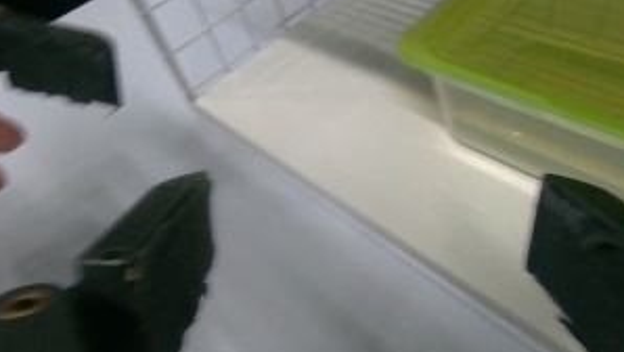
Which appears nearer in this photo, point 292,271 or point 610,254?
point 610,254

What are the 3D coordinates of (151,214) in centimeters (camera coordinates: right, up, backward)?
(-2.7, -0.6, -7.6)

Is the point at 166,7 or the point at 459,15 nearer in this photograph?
the point at 459,15

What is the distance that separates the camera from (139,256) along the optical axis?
0.065m

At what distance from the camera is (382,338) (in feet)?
0.565

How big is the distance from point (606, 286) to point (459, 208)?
114 millimetres

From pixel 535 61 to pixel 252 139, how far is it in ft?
0.486

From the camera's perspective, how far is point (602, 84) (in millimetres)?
207

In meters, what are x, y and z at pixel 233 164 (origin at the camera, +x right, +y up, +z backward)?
(-0.043, 0.006, -0.250)

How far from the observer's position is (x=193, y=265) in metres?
0.083

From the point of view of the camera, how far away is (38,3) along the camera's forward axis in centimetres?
49.5

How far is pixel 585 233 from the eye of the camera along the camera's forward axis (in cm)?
7.6

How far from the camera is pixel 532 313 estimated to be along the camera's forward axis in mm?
153

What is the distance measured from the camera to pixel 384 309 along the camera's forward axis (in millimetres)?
180

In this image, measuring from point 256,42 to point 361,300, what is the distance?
17.8cm

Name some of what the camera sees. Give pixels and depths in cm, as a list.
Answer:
- green lid [616, 47]: 21.6 cm

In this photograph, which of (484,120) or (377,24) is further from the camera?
(377,24)

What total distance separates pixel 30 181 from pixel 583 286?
29.5 cm
